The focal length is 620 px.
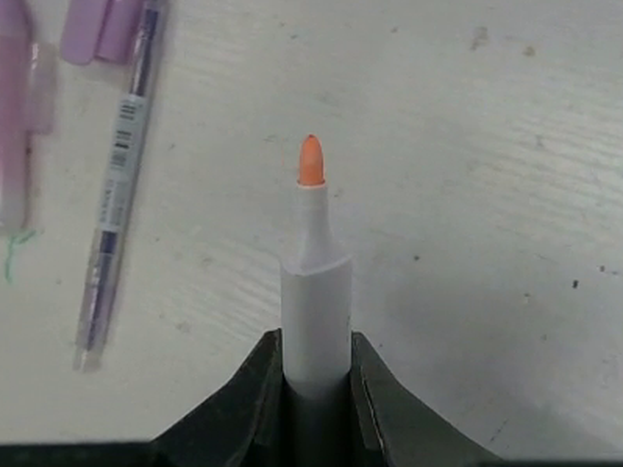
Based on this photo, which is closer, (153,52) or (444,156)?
(444,156)

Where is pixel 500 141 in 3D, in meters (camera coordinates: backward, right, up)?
(-0.180, 0.055, 0.027)

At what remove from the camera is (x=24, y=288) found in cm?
23.9

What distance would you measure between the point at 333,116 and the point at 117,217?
0.084 metres

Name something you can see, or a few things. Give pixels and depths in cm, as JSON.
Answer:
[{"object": "loose purple cap", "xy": [113, 22], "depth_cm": 20.9}, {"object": "white pen", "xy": [316, 295], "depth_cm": 10.3}, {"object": "thin purple pen", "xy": [124, 178], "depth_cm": 21.5}]

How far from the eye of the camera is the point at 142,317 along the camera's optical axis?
0.220 metres

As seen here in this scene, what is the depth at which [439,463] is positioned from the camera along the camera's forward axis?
0.071m

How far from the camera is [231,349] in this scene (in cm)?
20.8

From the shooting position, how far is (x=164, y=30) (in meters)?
0.218

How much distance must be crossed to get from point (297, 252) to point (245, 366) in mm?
27

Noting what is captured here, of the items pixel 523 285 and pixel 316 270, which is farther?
pixel 523 285

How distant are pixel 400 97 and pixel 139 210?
0.328 ft

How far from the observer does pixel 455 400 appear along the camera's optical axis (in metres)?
0.183

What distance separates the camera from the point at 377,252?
0.629 feet

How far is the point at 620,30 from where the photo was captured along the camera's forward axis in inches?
6.66

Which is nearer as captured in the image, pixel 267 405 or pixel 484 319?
pixel 267 405

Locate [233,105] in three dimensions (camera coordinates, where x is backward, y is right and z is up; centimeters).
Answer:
(-20.9, -2.6, 4.3)

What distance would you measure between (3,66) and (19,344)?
106 mm
